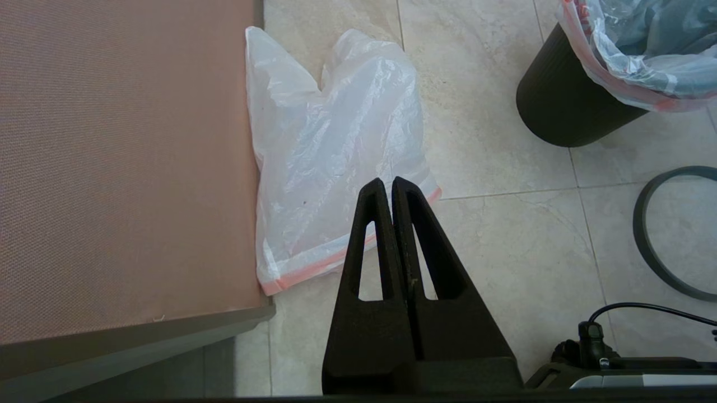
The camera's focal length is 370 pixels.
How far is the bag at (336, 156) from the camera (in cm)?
60.3
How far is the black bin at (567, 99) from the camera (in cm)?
67.5
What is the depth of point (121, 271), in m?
0.271
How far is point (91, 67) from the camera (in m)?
0.254
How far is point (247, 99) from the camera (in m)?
0.607
